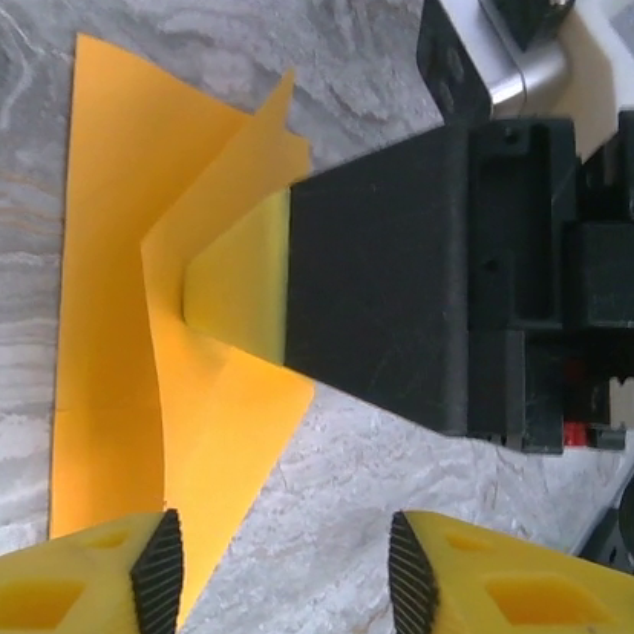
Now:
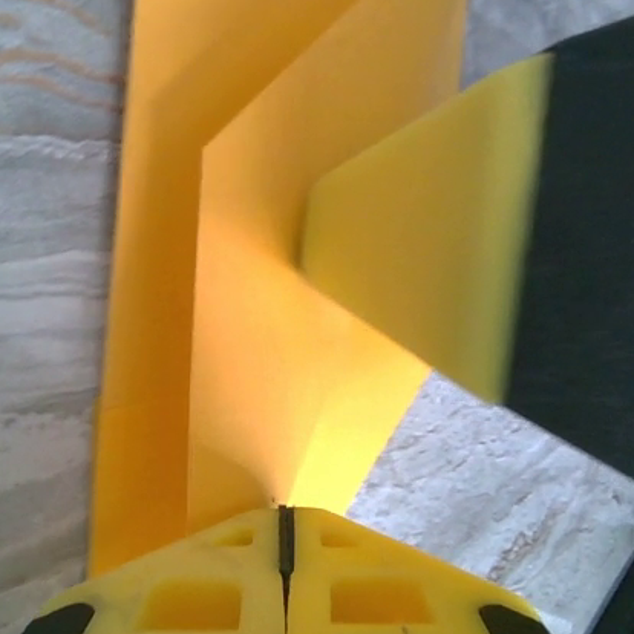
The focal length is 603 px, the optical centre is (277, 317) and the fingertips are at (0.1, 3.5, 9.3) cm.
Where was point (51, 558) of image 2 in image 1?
[26, 510]
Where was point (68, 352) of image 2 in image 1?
[35, 378]
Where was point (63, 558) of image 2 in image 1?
[34, 511]
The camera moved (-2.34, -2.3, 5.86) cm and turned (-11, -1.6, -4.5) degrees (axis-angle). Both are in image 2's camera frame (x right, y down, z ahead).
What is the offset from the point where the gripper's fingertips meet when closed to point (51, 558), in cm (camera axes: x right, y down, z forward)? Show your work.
In image 1: (26, 510)
Lens distortion: small
Without the rotation = (26, 510) rotated by (11, 1.6, 4.5) degrees = (45, 369)
Parallax in y = 369 − 558 = -189 px
Pixels from centre = 369 − 317 = 52 px
Depth = (focal length × move down − pixels from centre × move ahead) ÷ parallax = (603 × (-2.3) − 52 × 5.86) ÷ (-189) = (-1386.9 − 304.72) ÷ (-189) = -1691.62 ÷ (-189) = 9.0 cm
Right of the camera = (x − centre x) × depth ÷ focal length = (51 − 277) × 9.0 ÷ 603 = -3.4 cm
Down from the camera = (y − centre y) × depth ÷ focal length = (558 − 317) × 9.0 ÷ 603 = 3.6 cm
Offset = (right, down, depth) − fingertips = (-3.4, 3.6, 9.0) − (0.1, 3.5, 9.3) = (-3.5, 0.1, -0.3) cm
If I closed now, would that point be between the fingertips? maybe
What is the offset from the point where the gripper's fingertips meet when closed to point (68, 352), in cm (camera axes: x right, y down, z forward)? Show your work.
In image 1: (35, 378)
Lens distortion: small
Without the rotation = (35, 378) rotated by (11, 1.6, 4.5) degrees = (54, 244)
Parallax in y = 244 − 352 = -108 px
Pixels from centre = 244 − 317 = -73 px
Depth = (focal length × move down − pixels from centre × move ahead) ÷ parallax = (603 × (-2.3) − (-73) × 5.86) ÷ (-108) = (-1386.9 − (-427.78)) ÷ (-108) = -959.12 ÷ (-108) = 8.9 cm
Right of the camera = (x − centre x) × depth ÷ focal length = (68 − 277) × 8.9 ÷ 603 = -3.1 cm
Down from the camera = (y − centre y) × depth ÷ focal length = (352 − 317) × 8.9 ÷ 603 = 0.5 cm
Offset = (right, down, depth) − fingertips = (-3.1, 0.5, 8.9) − (0.1, 3.5, 9.3) = (-3.2, -3.0, -0.4) cm
If I closed now, would that point be between the fingertips? no
